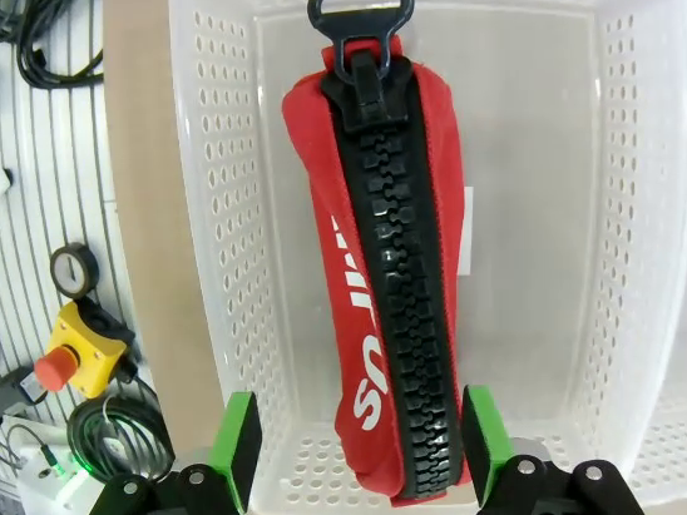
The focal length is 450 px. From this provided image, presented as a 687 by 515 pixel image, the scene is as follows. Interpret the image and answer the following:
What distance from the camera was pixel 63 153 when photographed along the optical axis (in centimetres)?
40.6

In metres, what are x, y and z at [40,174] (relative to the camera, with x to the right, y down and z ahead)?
(-0.330, -0.094, 0.416)

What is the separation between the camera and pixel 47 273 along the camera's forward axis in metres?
0.451

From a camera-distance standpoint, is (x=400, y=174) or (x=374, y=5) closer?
(x=400, y=174)

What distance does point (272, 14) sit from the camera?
0.217m

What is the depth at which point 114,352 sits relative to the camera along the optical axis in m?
0.418

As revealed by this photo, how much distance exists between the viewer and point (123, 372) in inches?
17.28

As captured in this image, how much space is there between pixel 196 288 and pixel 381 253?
169mm

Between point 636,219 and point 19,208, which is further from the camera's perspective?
point 19,208

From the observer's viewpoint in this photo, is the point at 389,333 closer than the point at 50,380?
Yes

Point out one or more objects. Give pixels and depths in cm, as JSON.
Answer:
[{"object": "pouch", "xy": [385, 281], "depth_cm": 15.0}, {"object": "emergency stop button", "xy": [59, 357], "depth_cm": 38.4}]

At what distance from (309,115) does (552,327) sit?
0.193 m

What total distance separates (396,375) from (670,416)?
25.3cm

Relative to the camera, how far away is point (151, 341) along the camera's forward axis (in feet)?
0.968

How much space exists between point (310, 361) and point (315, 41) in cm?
18.9

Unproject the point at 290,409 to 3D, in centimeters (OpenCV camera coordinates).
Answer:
(-3.5, 10.0, 28.8)

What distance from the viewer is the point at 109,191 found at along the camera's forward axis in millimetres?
412

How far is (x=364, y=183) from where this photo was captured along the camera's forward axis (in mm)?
148
